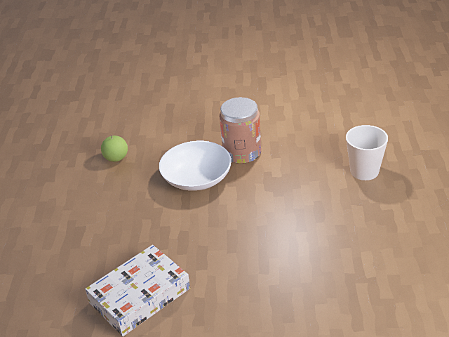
how about the bowl at (195, 165), is it farther than 2 ft from the camera
(yes/no)
Yes
how about the jar at (240, 129), is it farther than 10 ft from the camera
(yes/no)
No
how about the spot at pixel (383, 275), is it farther than 8 ft from the camera
(yes/no)
No
